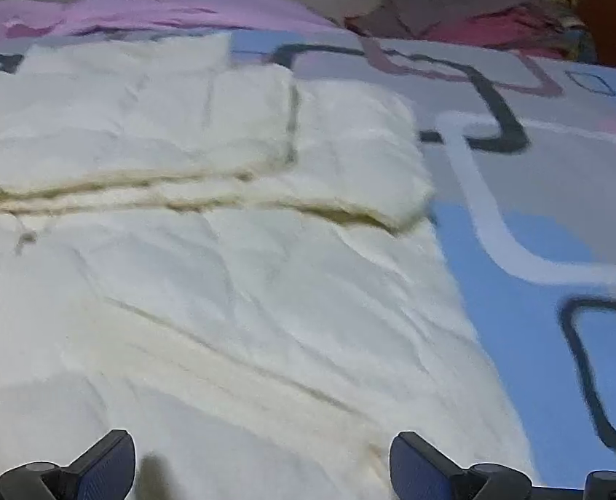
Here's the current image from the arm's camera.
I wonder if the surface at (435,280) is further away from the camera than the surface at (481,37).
No.
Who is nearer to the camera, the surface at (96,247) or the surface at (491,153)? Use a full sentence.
Between the surface at (96,247) and the surface at (491,153), the one closer to the camera is the surface at (96,247).
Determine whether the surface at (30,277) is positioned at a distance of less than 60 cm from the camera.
Yes.
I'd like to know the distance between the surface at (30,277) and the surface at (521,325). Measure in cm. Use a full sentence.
The surface at (30,277) and the surface at (521,325) are 25.5 cm apart.
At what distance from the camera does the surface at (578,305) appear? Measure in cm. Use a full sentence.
In this image, the depth of the surface at (578,305) is roughly 30.0 cm.
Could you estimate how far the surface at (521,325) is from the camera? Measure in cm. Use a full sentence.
From the lens, the surface at (521,325) is about 28.1 cm away.
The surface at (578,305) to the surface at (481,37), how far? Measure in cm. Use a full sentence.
The straight-line distance between the surface at (578,305) and the surface at (481,37) is 123.2 cm.
